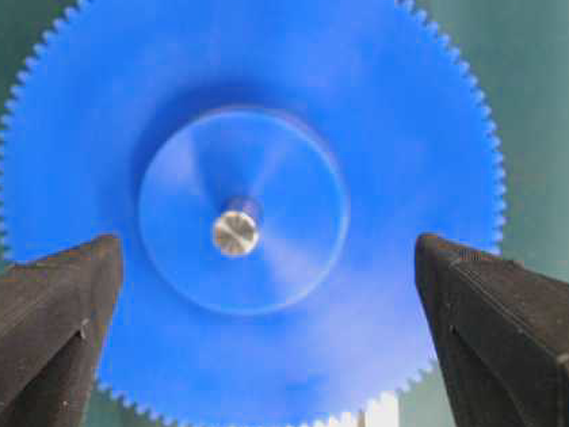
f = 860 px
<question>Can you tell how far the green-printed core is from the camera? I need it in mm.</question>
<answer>Not in frame</answer>
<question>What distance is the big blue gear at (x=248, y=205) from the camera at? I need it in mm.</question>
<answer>251 millimeters</answer>
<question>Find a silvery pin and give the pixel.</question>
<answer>(x=236, y=228)</answer>
